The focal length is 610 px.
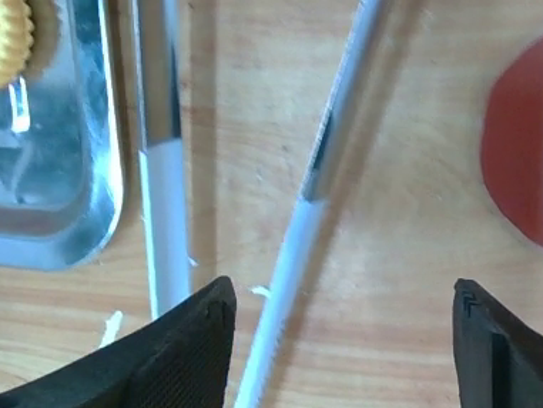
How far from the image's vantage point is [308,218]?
0.199 m

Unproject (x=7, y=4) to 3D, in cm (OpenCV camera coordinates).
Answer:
(-7.9, -6.1, 20.3)

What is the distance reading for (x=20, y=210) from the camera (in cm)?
23.8

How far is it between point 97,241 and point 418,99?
0.118 meters

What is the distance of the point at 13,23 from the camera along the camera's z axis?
20.4 cm

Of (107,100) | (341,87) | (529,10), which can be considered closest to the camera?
(529,10)

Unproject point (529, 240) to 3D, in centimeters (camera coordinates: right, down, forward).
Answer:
(7.7, 1.1, 17.4)

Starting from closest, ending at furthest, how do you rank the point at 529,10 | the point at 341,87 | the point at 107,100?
the point at 529,10 < the point at 341,87 < the point at 107,100

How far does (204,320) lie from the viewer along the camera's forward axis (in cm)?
12.1

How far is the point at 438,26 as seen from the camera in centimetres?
16.8

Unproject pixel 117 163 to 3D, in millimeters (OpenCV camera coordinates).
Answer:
(-49, -13, 211)

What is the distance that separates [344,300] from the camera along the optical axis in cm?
20.3

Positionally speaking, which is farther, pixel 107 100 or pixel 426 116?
pixel 107 100

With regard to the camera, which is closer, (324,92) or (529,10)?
(529,10)

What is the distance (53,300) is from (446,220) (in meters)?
0.153

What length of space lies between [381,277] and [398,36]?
0.075m

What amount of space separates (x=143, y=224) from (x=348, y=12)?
102 mm

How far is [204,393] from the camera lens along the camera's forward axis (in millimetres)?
122

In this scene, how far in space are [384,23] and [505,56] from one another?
0.036m

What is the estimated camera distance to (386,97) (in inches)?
7.04

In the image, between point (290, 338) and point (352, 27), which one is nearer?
point (352, 27)

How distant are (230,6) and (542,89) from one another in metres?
0.095

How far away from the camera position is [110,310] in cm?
23.9
